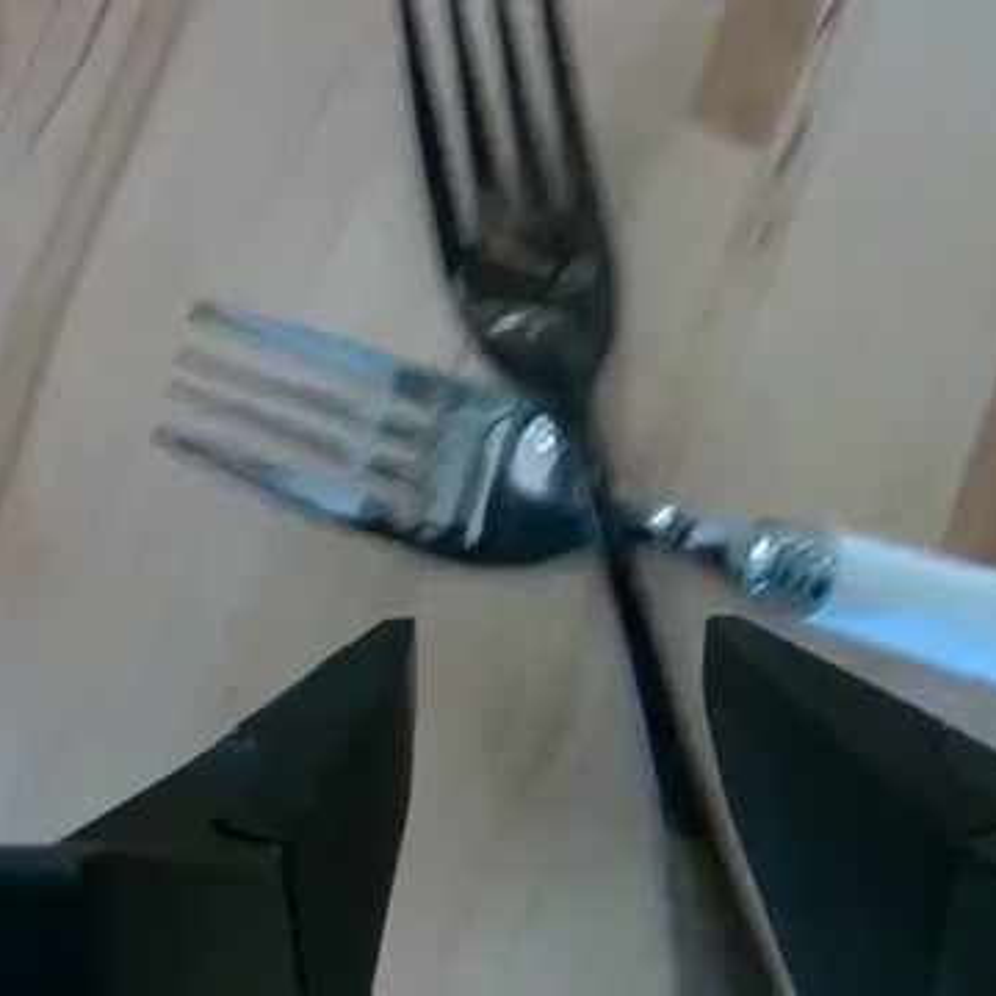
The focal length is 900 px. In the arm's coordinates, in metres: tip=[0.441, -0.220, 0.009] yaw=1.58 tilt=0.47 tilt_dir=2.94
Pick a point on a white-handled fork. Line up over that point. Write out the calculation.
White-handled fork: pixel (704, 540)
Going straight down, the gripper lands at: (548, 655)
Error right in the image ~ 0.022 m
Error up in the image ~ 0.016 m
Image right, in the arm's axes = (cos(yaw), sin(yaw)) = (cos(1.58), sin(1.58)) = (-0.009, 1.000)
Image up, in the arm's axes = (-sin(yaw), cos(yaw)) = (-1.000, -0.009)
Move = error right * image right + error up * image up = 0.022 * (-0.009, 1.000) + 0.016 * (-1.000, -0.009) = (-0.016, 0.022) m
Target = tip + move = (0.441, -0.220) + (-0.016, 0.022) = (0.425, -0.198) m
Distance to move = sqrt((-0.016)**2 + 0.022**2) = 0.027 m
Lined up already (within 0.02 m)? 0.027 >= 0.02, so no
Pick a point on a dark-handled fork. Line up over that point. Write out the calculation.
Dark-handled fork: pixel (524, 222)
Going straight down, the gripper lands at: (548, 655)
Error right in the image ~ -0.003 m
Error up in the image ~ 0.061 m
Image right, in the arm's axes = (cos(yaw), sin(yaw)) = (cos(1.58), sin(1.58)) = (-0.009, 1.000)
Image up, in the arm's axes = (-sin(yaw), cos(yaw)) = (-1.000, -0.009)
Move = error right * image right + error up * image up = -0.003 * (-0.009, 1.000) + 0.061 * (-1.000, -0.009) = (-0.061, -0.004) m
Target = tip + move = (0.441, -0.220) + (-0.061, -0.004) = (0.380, -0.224) m
Distance to move = sqrt((-0.061)**2 + (-0.004)**2) = 0.061 m
Lined up already (within 0.02 m)? 0.061 >= 0.02, so no
